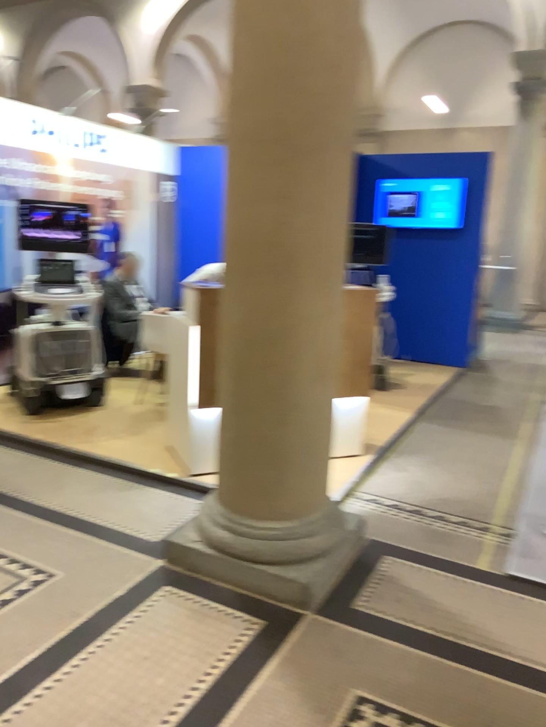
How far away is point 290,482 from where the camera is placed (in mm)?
2543

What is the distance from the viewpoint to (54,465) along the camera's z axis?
371cm

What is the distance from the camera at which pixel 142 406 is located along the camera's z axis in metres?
4.82

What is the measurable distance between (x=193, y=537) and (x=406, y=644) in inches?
40.1

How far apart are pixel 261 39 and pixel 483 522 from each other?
8.49ft

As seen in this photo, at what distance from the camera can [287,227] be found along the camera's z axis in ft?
7.64

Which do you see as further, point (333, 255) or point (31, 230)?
point (31, 230)

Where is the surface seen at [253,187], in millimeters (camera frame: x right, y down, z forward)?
(-73, -654, 2346)

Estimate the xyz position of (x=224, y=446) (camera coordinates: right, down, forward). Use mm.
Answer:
(-204, 390, 2600)

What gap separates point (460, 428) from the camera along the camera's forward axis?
479cm

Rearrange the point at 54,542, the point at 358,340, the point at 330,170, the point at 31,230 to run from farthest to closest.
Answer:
the point at 31,230 → the point at 358,340 → the point at 54,542 → the point at 330,170

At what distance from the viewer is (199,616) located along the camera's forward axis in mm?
2336

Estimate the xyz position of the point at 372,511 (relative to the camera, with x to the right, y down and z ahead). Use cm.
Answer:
(55, 86, 332)

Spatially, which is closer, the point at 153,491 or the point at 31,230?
the point at 153,491

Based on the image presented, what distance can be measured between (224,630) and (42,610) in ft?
2.33

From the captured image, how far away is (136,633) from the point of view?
2.22 metres

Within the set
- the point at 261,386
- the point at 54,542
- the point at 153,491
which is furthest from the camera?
the point at 153,491

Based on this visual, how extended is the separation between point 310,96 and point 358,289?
1.61 meters

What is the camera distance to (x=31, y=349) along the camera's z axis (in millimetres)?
4664

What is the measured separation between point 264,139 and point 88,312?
289cm

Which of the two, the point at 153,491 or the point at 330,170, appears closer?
the point at 330,170

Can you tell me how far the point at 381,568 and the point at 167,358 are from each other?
8.40 feet

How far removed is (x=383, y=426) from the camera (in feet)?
13.9
